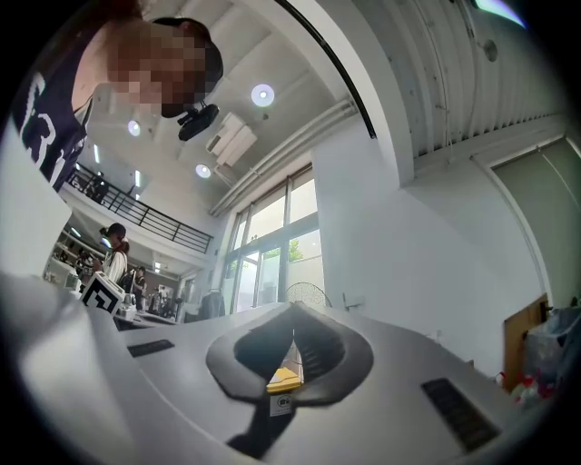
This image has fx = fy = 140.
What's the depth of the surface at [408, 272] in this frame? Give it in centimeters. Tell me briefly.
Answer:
The estimated depth of the surface at [408, 272] from the camera is 108.8 centimeters.
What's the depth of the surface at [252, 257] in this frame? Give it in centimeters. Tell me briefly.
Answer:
The estimated depth of the surface at [252, 257] from the camera is 356.3 centimeters.
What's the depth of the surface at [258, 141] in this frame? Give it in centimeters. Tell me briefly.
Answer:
The estimated depth of the surface at [258, 141] from the camera is 381.7 centimeters.
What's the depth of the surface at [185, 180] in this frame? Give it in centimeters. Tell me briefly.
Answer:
The estimated depth of the surface at [185, 180] from the camera is 473.4 centimeters.
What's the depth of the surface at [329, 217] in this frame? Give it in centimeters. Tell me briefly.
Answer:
The estimated depth of the surface at [329, 217] from the camera is 200.1 centimeters.
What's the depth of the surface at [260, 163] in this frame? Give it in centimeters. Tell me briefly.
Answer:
The estimated depth of the surface at [260, 163] from the camera is 373.5 centimeters.
